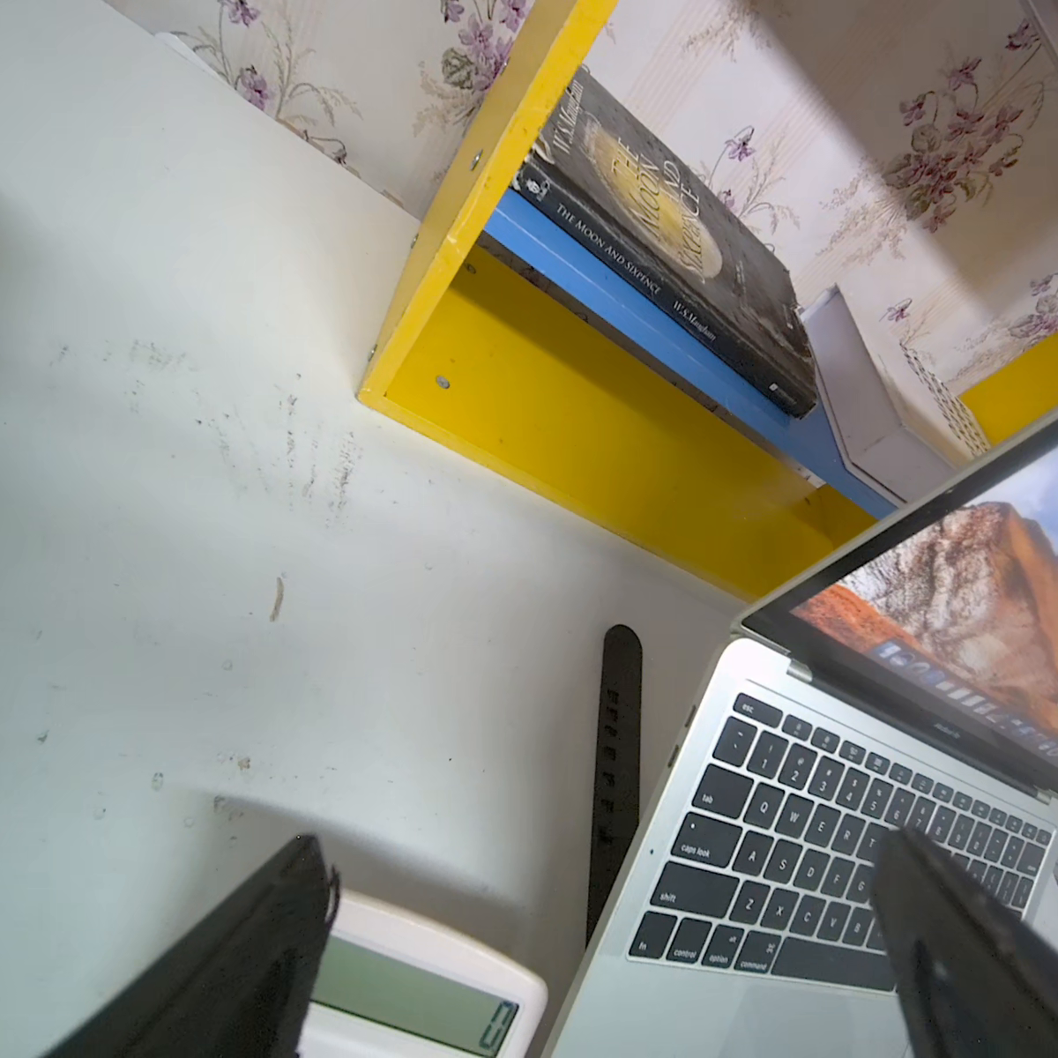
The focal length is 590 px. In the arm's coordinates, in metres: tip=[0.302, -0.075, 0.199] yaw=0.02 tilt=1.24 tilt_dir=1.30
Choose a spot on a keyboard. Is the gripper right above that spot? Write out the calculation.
Keyboard: at (764, 883)
Spot straight below the gripper: (263, 950)
Error right in the picture ≈ 0.157 m
Error up in the picture ≈ 0.022 m
Picture right, in the arm's axes = (cos(yaw), sin(yaw)) = (cos(0.02), sin(0.02)) = (1.000, 0.020)
Picture up, in the arm's axes = (-sin(yaw), cos(yaw)) = (-0.020, 1.000)
Move = error right × picture right + error up × picture up = 0.157 × (1.000, 0.020) + 0.022 × (-0.020, 1.000) = (0.157, 0.025) m
New position = tip + move = (0.302, -0.075) + (0.157, 0.025) = (0.459, -0.050) m
Distance to move = √(0.157² + 0.025²) = 0.159 m
Lined up (within 0.02 m)? 0.159 ≥ 0.02, so no
